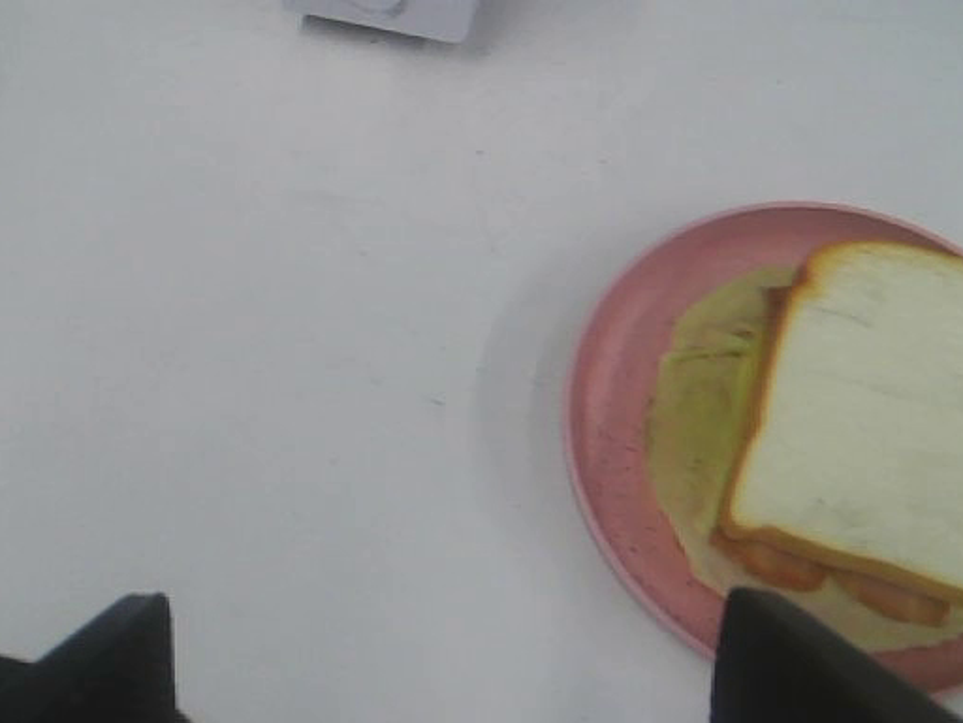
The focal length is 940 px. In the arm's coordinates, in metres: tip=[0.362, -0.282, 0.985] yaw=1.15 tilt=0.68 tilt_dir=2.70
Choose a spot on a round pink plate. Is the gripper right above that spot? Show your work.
Round pink plate: at (614, 426)
Going straight down, the gripper lands at: (415, 700)
Gap right in the picture ≈ 0.082 m
Gap up in the picture ≈ 0.110 m
Picture right, in the arm's axes = (cos(yaw), sin(yaw)) = (cos(1.15), sin(1.15)) = (0.408, 0.913)
Picture up, in the arm's axes = (-sin(yaw), cos(yaw)) = (-0.913, 0.408)
Move = gap right × picture right + gap up × picture up = 0.082 × (0.408, 0.913) + 0.110 × (-0.913, 0.408) = (-0.067, 0.120) m
Target = tip + move = (0.362, -0.282) + (-0.067, 0.120) = (0.295, -0.162) m
Distance to move = √((-0.067)² + 0.120²) = 0.137 m
Lined up (within 0.02 m)? 0.137 ≥ 0.02, so no
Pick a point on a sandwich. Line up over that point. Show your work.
Sandwich: at (888, 426)
Going straight down, the gripper lands at: (415, 700)
Gap right in the picture ≈ 0.171 m
Gap up in the picture ≈ 0.096 m
Picture right, in the arm's axes = (cos(yaw), sin(yaw)) = (cos(1.15), sin(1.15)) = (0.408, 0.913)
Picture up, in the arm's axes = (-sin(yaw), cos(yaw)) = (-0.913, 0.408)
Move = gap right × picture right + gap up × picture up = 0.171 × (0.408, 0.913) + 0.096 × (-0.913, 0.408) = (-0.018, 0.195) m
Target = tip + move = (0.362, -0.282) + (-0.018, 0.195) = (0.344, -0.087) m
Distance to move = √((-0.018)² + 0.195²) = 0.196 m
Lined up before the move (within 0.02 m)? 0.196 ≥ 0.02, so no
